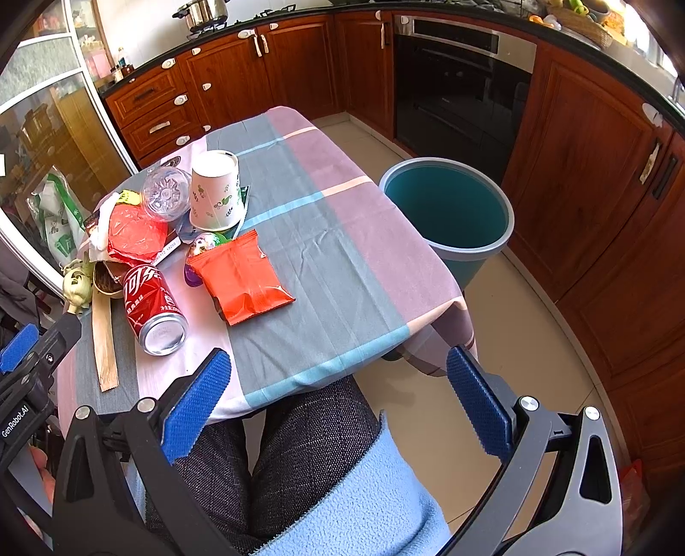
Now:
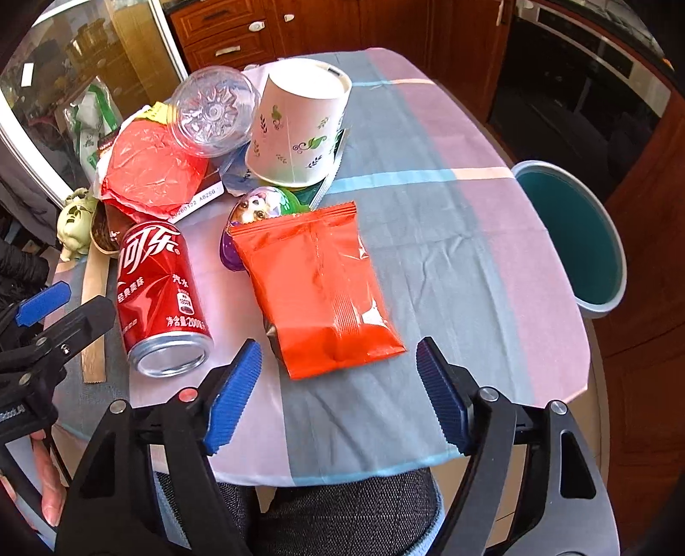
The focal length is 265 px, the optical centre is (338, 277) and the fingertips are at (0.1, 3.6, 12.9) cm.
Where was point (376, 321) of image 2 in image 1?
[273, 287]
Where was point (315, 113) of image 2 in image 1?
[221, 184]
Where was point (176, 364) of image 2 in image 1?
[168, 342]
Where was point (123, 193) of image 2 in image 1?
[123, 249]
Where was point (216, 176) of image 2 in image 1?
[174, 234]
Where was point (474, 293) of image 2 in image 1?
[337, 261]
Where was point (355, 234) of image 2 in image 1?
[256, 247]
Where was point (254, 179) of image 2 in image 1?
[198, 231]
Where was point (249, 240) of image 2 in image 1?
[199, 264]
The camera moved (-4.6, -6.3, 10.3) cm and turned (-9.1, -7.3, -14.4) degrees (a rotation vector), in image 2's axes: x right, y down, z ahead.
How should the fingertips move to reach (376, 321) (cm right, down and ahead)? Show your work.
Match in image 1: (273, 287)
Lens distortion: small
Corrected for the turn = (273, 287) rotated by (9.1, 7.3, 14.4) degrees = (312, 233)
Shift in y = 233 - 321 = -88 px
Pixels from centre = 233 - 277 = -44 px
Depth = (focal length * move down - pixels from centre * move ahead) / shift = (265 * (-6.3) - (-44) * 10.3) / (-88) = (-1669.5 - (-453.2)) / (-88) = -1216.3 / (-88) = 13.8 cm
Right of the camera = (x - centre x) * depth / focal length = (376 - 338) * 13.8 / 265 = 2.0 cm
Down from the camera = (y - centre y) * depth / focal length = (321 - 277) * 13.8 / 265 = 2.3 cm
From the fingertips = (right, down, depth) - fingertips = (2.0, 2.3, 13.8) - (0.1, 3.6, 12.9) = (1.9, -1.3, 0.9) cm
Would closing now pinch that exact spot? maybe
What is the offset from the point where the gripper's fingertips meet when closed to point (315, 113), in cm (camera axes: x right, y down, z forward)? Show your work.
Match in image 1: (221, 184)
Lens distortion: too large to triangulate
Depth: about 14.1 cm
Right of the camera: about -1.5 cm
Down from the camera: about -10.2 cm
From the fingertips = (right, down, depth) - fingertips = (-1.5, -10.2, 14.1) - (0.1, 3.6, 12.9) = (-1.6, -13.8, 1.2) cm
Would closing now pinch that exact spot? no
